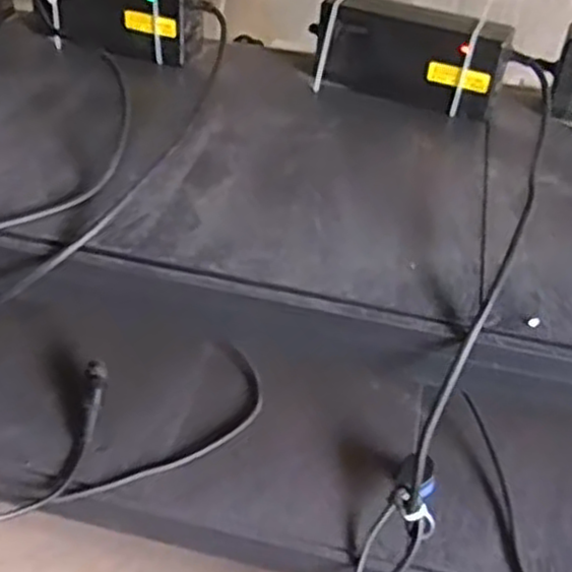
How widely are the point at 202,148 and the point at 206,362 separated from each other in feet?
0.945

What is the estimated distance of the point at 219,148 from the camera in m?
0.642

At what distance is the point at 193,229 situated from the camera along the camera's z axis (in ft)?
1.811

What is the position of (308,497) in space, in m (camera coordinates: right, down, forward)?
(0.021, 0.200, 0.724)

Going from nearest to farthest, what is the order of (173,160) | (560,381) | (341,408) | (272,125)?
(560,381) → (173,160) → (272,125) → (341,408)

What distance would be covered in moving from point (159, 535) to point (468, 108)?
1.621 ft

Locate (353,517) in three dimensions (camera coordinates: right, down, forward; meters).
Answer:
(0.062, 0.215, 0.712)

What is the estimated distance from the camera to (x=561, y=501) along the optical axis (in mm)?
746

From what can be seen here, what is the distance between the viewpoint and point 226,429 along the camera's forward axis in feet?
2.550

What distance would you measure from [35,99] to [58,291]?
0.796 feet

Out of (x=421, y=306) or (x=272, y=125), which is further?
(x=272, y=125)

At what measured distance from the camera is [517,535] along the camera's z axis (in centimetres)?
71.6

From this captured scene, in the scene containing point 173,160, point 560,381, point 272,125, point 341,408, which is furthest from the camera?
point 341,408

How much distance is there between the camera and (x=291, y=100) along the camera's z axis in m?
0.722

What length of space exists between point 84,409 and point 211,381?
0.454ft

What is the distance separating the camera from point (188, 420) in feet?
2.569

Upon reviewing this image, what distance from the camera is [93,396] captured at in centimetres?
77.0

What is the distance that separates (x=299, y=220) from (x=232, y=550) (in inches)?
13.00

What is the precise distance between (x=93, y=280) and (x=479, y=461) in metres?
0.444

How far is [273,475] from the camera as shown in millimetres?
738

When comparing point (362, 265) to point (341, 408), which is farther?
point (341, 408)

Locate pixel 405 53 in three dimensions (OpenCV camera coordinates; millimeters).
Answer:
(112, -218, 707)
